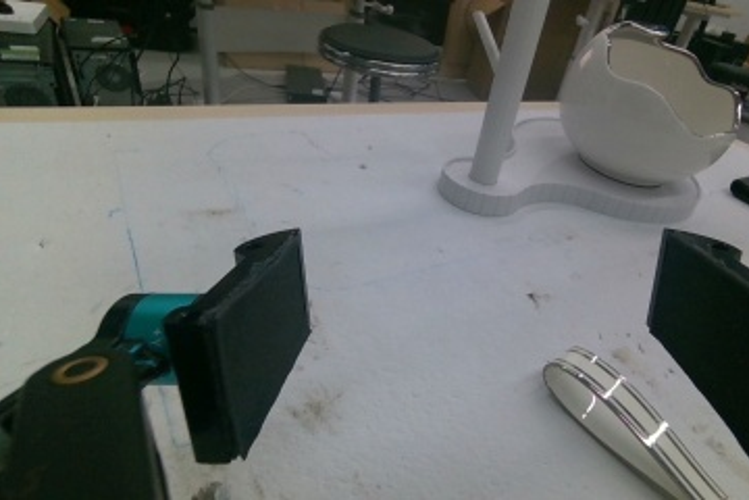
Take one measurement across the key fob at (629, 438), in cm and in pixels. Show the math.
Physical span ≈ 2.2 cm
Edges: (615, 453), (656, 412)
Span in pixels = √((656 − 615)² + (453 − 412)²) = 58 px
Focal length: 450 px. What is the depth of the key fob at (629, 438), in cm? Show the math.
Distance = focal length × physical span ÷ span in pixels = 450 × 2.2 ÷ 58 = 17.1 cm
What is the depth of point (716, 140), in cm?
31.1
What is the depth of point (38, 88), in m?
1.127
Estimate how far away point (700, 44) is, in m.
3.023
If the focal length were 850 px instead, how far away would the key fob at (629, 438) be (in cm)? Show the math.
Distance = focal length × physical span ÷ span in pixels = 850 × 2.2 ÷ 58 = 32.2 cm
